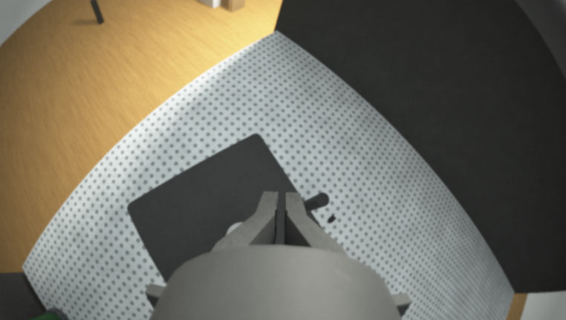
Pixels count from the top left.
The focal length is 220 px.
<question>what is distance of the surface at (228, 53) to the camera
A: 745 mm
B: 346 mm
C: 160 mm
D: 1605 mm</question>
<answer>D</answer>
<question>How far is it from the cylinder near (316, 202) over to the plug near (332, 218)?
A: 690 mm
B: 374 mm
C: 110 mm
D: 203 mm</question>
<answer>C</answer>
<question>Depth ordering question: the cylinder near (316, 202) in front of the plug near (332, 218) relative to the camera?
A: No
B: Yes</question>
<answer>B</answer>
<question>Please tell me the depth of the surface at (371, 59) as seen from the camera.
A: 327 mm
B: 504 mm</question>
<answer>B</answer>
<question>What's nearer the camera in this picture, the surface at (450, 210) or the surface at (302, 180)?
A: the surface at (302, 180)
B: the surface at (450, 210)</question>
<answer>A</answer>
